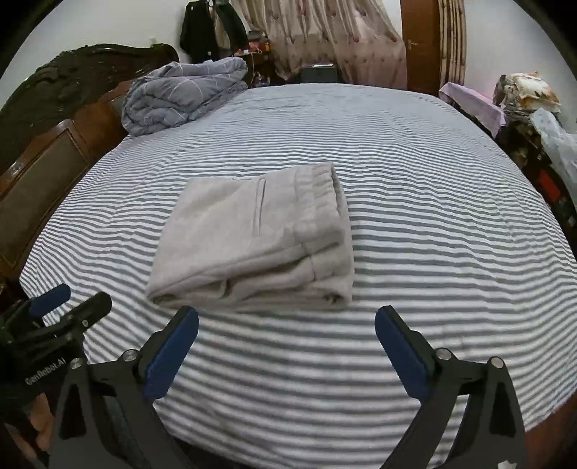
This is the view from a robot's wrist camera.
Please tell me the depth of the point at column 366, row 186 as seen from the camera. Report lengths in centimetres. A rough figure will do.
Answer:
Looks like 36 centimetres.
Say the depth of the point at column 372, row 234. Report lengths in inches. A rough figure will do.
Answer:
Its depth is about 12 inches.
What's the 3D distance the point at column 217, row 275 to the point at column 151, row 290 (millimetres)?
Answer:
My estimate is 104 millimetres.
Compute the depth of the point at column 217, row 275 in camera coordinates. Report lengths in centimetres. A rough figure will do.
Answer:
About 22 centimetres.
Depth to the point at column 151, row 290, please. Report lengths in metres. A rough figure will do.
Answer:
I'd estimate 0.24 metres.
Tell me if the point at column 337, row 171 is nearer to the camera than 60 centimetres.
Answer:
Yes
